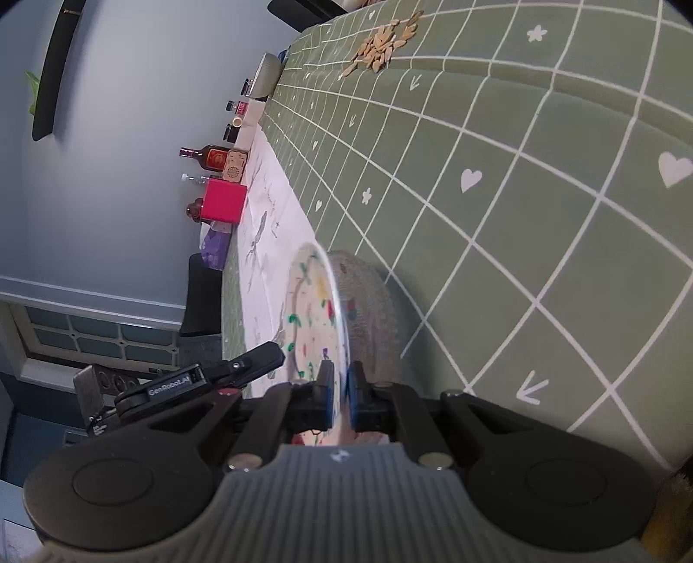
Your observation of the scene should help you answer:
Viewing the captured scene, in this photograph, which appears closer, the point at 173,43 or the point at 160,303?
the point at 173,43

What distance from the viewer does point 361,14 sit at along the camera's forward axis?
12.82 inches

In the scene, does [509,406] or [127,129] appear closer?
[509,406]

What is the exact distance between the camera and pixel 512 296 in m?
0.124

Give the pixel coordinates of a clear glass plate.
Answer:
(368, 303)

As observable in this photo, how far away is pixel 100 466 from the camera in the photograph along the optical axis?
4.4 cm

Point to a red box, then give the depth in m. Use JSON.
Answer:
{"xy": [225, 202], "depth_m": 0.865}

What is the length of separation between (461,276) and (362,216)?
119 millimetres

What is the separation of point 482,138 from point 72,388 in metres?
2.440

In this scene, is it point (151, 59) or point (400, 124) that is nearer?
point (400, 124)

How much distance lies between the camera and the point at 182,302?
4.798 ft

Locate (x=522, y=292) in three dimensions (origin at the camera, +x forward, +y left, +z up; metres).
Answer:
(0.120, -0.076, 0.000)

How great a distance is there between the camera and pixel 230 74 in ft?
3.000

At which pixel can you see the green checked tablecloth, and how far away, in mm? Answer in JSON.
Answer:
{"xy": [520, 195], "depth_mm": 124}

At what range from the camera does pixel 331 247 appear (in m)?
0.294

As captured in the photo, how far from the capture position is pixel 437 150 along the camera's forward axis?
178 mm

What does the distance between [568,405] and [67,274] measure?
5.751ft

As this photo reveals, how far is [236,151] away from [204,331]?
62.8cm

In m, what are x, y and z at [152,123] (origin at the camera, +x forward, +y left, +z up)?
(0.931, 0.692, 0.622)

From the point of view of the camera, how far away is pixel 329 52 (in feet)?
1.365
